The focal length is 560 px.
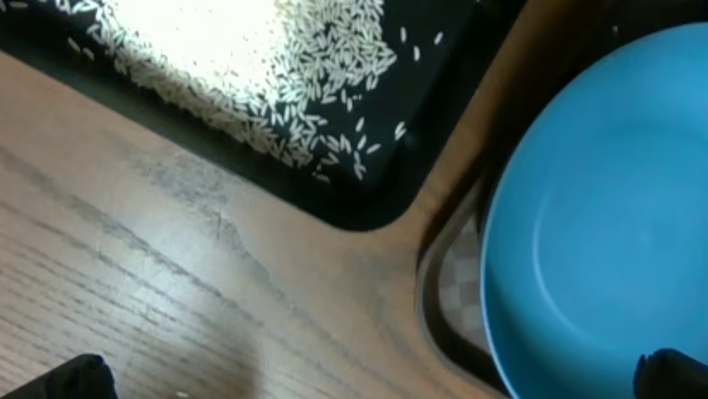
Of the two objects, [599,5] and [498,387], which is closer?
[599,5]

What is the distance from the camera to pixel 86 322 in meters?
0.264

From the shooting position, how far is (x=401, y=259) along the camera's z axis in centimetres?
27.1

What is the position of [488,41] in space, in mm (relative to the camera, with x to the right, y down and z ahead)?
(59, -69, 241)

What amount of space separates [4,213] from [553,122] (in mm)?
247

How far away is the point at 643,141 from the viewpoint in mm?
267

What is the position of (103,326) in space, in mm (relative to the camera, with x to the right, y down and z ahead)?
(-117, 59, 265)

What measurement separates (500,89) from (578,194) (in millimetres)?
65

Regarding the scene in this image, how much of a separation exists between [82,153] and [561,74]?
8.80 inches

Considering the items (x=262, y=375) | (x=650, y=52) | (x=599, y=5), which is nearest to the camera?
(x=650, y=52)

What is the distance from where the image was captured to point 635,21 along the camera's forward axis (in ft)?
0.847

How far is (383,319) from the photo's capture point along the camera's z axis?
0.904 feet

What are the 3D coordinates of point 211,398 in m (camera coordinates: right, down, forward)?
(-0.070, 0.097, 0.275)

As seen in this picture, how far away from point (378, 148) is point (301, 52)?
55mm

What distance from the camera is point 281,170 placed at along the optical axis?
0.253 meters

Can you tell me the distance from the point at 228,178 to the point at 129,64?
6.5 centimetres

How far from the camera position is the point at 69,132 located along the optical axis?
0.815 feet

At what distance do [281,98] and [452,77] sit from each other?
0.255 ft

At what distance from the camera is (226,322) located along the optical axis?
269mm

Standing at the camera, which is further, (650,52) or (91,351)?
(91,351)

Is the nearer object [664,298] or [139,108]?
[139,108]

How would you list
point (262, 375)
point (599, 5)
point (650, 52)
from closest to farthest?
point (650, 52) → point (599, 5) → point (262, 375)

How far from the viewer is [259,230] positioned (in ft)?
0.863
